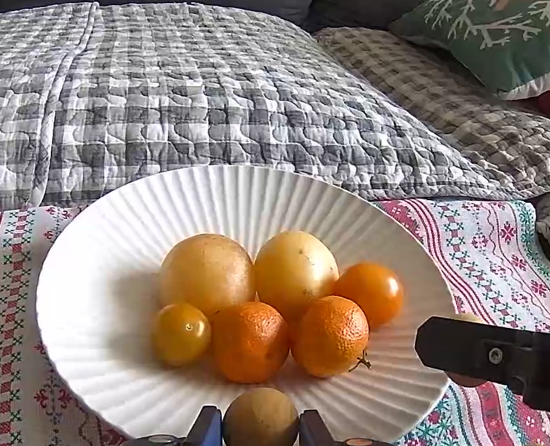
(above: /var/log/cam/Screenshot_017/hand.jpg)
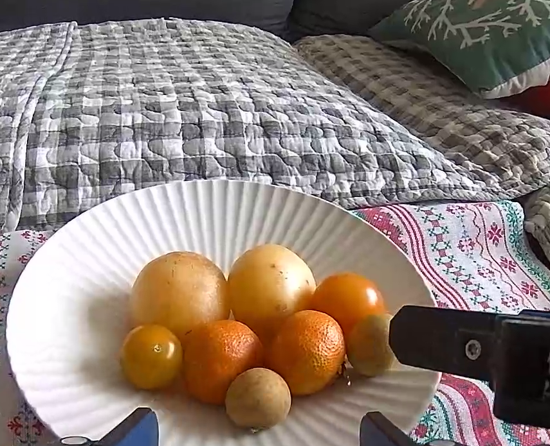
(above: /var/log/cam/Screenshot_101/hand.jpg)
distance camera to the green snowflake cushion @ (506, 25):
0.479 m
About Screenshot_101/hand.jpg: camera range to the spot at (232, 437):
0.180 m
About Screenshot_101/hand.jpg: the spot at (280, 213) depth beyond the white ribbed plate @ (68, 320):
0.086 m
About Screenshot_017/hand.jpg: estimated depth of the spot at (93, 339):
0.203 m
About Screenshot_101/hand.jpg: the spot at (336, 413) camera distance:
0.193 m
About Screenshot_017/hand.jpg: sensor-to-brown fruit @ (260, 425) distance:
0.134 m
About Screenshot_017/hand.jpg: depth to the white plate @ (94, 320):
0.214 m
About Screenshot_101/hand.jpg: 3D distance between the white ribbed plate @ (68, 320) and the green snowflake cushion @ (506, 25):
0.535 m
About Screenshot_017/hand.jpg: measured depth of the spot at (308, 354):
0.206 m
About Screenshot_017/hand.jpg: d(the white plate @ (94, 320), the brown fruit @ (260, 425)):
0.116 m
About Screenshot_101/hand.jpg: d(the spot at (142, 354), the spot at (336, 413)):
0.087 m
